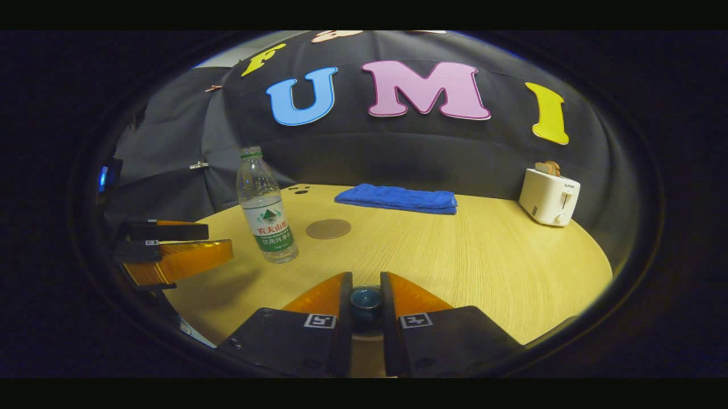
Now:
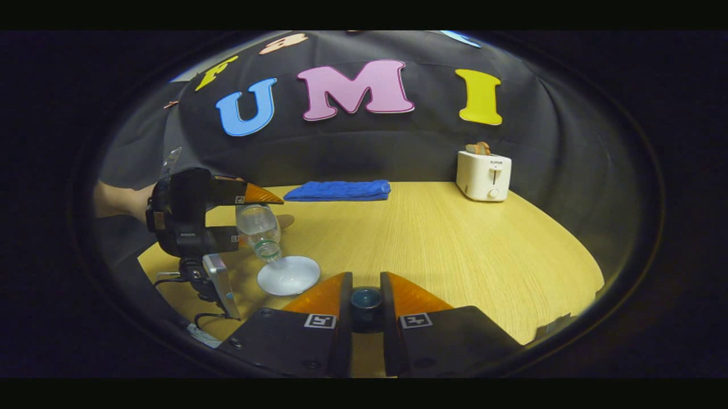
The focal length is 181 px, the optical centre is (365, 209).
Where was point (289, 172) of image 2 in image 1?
[343, 171]
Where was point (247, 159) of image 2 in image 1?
[296, 152]
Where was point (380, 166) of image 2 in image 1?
[444, 176]
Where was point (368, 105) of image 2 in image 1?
[443, 108]
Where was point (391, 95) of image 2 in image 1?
[466, 99]
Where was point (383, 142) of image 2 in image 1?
[454, 150]
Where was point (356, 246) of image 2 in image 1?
[432, 271]
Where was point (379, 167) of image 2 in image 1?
[443, 177]
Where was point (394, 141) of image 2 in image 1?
[465, 150]
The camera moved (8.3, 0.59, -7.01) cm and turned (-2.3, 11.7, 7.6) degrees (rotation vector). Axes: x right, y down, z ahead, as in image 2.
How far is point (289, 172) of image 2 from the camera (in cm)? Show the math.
In image 1: (343, 171)
Lens distortion: too large to triangulate
Estimated depth ≈ 71.5 cm
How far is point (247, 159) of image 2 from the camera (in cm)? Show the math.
In image 1: (296, 152)
Lens distortion: too large to triangulate
Estimated depth ≈ 67.2 cm
